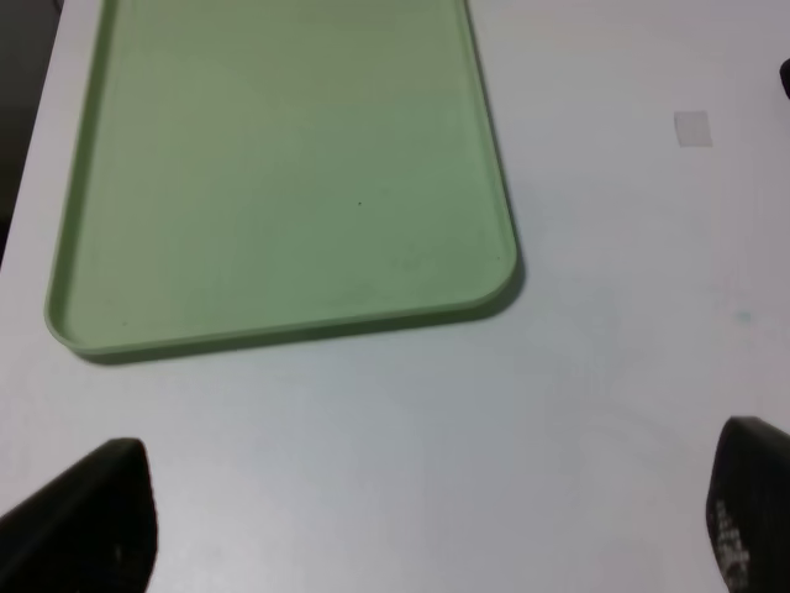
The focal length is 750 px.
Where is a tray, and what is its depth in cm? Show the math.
Location: (286, 166)
Opposite edges: (70, 178), (500, 178)
Size in the image = 500 - 70 = 430 px
True size ≈ 25.7 cm
Depth = focal length × true size / size in the image = 750 × 25.7 / 430 = 44.8 cm
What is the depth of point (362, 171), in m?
0.447
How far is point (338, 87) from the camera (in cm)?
48.4
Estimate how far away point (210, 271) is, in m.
0.420
